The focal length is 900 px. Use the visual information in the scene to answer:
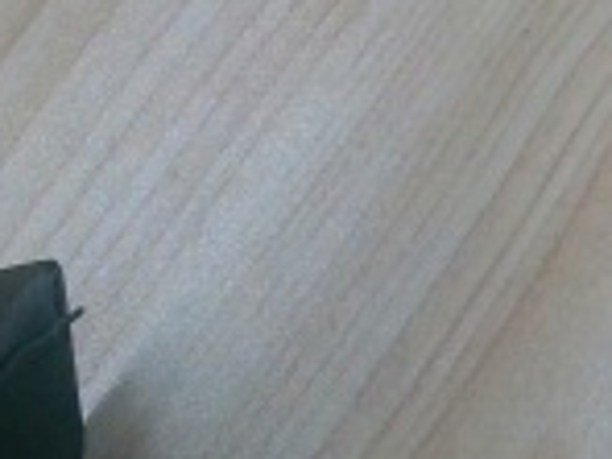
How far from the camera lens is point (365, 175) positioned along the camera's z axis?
119mm

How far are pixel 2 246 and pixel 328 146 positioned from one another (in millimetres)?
44

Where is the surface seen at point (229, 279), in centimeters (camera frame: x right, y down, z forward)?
(-0.9, 0.6, 11.2)

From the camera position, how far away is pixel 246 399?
104 millimetres

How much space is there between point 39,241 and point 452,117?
2.23 inches

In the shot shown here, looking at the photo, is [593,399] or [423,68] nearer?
[593,399]

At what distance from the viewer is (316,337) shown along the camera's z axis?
4.25 inches

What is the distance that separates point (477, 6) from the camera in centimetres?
13.3

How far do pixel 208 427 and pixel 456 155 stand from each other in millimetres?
49

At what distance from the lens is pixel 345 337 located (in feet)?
0.35

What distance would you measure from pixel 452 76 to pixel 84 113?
51 millimetres

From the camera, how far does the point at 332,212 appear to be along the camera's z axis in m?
0.12

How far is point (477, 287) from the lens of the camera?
4.34 inches

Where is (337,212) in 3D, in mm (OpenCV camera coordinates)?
(4, -2, 116)

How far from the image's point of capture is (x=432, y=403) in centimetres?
10.3

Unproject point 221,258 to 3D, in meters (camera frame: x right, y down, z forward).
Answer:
(-0.010, 0.004, 0.114)

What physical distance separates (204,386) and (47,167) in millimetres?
38

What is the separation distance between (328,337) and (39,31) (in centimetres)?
6.3

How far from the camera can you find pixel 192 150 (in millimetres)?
123

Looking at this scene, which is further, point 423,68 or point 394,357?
point 423,68
